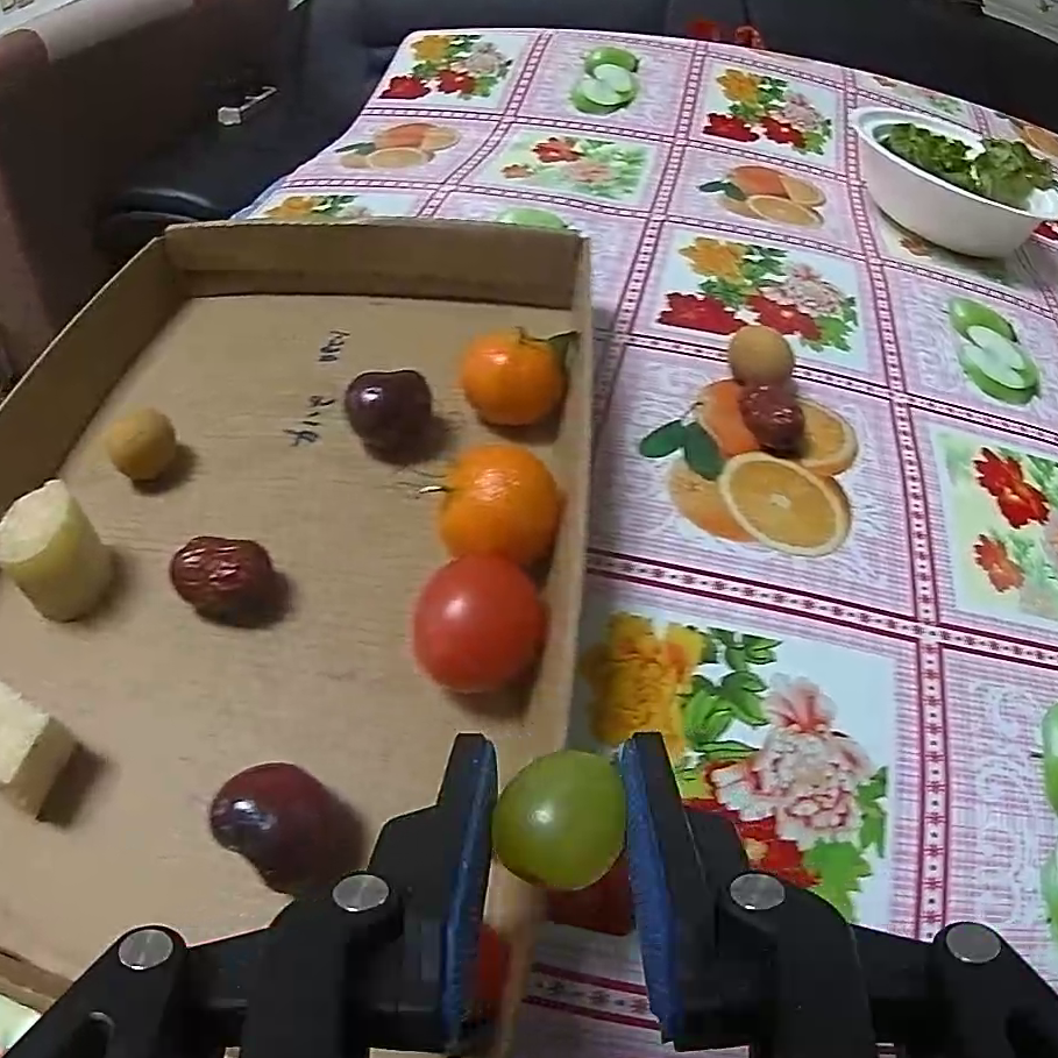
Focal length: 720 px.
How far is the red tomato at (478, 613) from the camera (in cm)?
17.7
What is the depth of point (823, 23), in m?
1.06
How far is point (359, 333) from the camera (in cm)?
28.3
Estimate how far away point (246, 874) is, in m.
0.15
